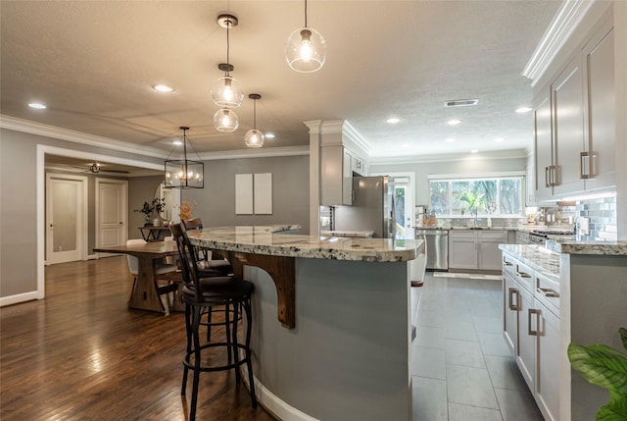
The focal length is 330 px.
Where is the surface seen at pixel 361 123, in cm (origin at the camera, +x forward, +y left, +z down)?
(468, -69, -124)

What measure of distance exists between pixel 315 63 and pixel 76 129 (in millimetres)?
4851

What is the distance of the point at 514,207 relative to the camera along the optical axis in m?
6.76

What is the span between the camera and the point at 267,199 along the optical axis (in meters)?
6.77

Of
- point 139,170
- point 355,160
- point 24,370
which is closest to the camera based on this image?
point 24,370

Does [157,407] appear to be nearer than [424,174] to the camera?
Yes

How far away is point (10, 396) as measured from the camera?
2162 millimetres

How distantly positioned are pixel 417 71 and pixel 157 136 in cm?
442

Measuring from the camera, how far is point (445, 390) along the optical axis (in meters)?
2.23

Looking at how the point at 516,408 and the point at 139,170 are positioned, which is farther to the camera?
the point at 139,170

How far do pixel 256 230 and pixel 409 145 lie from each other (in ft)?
14.5

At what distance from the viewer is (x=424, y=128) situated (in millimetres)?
4906

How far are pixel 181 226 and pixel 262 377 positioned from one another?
41.6 inches

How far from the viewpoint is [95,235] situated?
885 centimetres

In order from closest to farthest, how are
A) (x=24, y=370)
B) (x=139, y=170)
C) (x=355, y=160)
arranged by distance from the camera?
(x=24, y=370) → (x=355, y=160) → (x=139, y=170)

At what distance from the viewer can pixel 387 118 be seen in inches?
173

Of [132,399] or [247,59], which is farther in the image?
[247,59]

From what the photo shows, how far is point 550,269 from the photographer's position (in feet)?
5.81

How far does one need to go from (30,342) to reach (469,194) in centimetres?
744

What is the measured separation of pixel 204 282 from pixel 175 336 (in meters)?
1.69

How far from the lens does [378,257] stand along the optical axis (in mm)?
1184

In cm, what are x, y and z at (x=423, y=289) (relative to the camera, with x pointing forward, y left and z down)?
(507, -170, 123)

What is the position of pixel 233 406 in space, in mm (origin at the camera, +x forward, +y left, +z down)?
(2029, 495, 1214)
